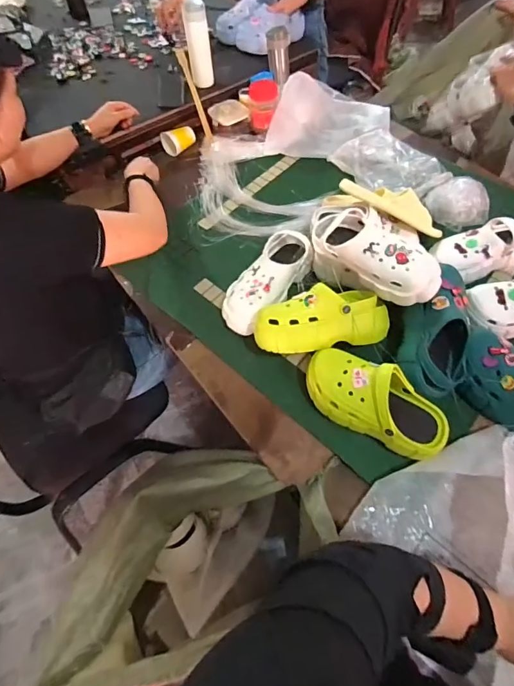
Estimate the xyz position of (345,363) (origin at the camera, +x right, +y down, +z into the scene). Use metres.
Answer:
(0.157, 0.032, 0.732)

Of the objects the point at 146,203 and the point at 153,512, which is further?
the point at 146,203

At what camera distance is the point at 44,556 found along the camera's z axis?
1296 mm

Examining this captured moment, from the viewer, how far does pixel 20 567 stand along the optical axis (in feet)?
4.292

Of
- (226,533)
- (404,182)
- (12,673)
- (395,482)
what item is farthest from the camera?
(12,673)

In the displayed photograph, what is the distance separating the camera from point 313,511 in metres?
0.698

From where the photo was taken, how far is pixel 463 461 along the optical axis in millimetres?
720

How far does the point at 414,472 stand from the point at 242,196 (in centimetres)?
75.3

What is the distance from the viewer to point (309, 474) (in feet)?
2.440

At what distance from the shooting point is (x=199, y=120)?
113.9 centimetres

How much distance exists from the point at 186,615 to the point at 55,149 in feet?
3.340

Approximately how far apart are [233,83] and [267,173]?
0.314 m

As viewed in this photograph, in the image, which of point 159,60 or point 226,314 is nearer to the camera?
point 226,314

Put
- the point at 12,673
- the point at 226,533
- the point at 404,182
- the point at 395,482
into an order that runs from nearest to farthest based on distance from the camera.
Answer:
the point at 395,482, the point at 226,533, the point at 404,182, the point at 12,673

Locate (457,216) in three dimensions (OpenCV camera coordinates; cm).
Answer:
(47.1, -29.9, 92.2)

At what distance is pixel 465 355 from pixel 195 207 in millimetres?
710

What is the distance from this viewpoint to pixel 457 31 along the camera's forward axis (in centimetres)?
114.2

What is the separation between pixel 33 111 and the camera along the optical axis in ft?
3.552

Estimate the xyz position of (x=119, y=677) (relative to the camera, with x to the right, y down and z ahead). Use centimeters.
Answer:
(-16.9, 41.1, 58.6)

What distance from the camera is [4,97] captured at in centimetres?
62.6

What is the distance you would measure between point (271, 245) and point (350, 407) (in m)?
0.373

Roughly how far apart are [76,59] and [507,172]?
183.4 cm

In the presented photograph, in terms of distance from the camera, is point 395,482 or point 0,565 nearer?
point 395,482
